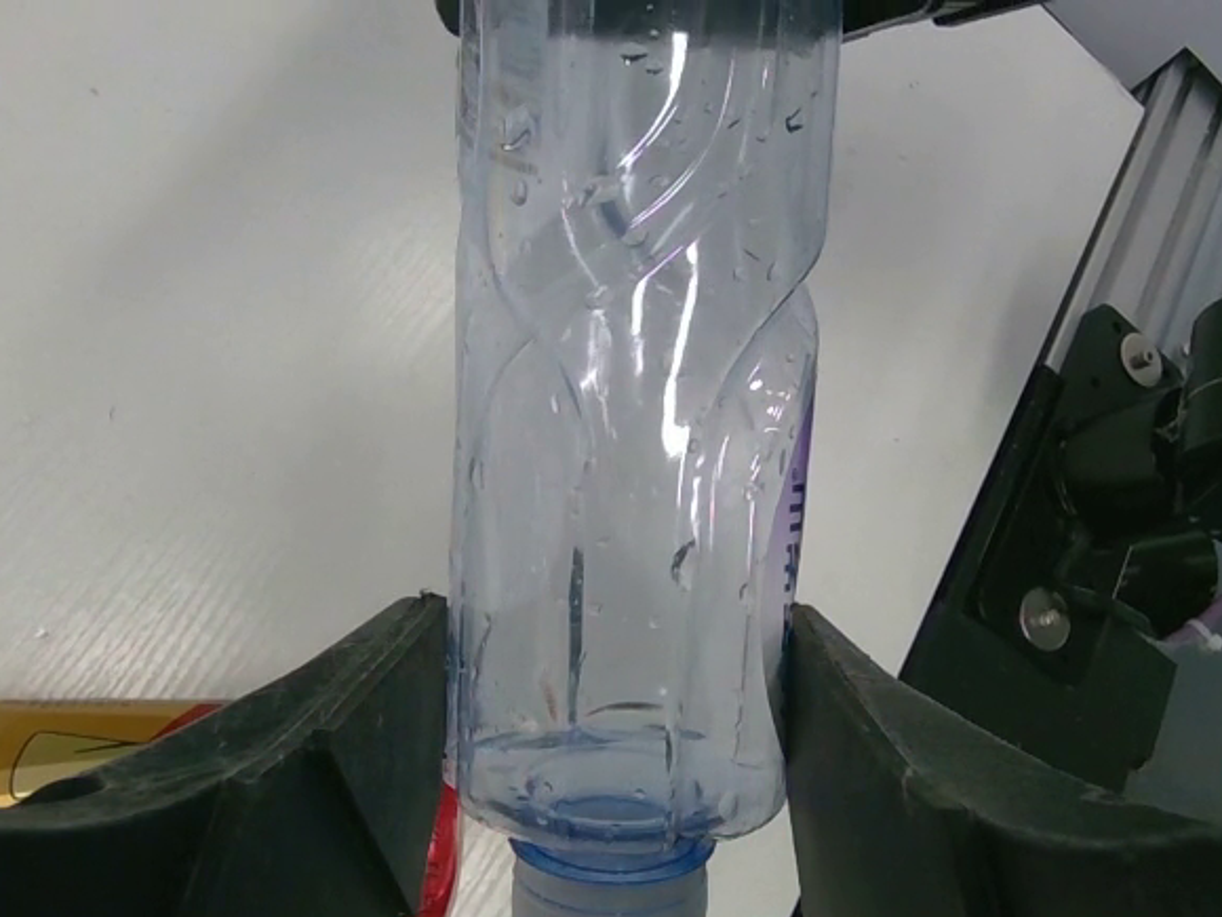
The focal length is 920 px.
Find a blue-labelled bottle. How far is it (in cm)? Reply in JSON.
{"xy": [645, 110], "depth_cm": 11.3}
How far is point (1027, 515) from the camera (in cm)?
43.4
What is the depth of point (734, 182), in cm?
11.6
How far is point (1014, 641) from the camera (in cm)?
42.0
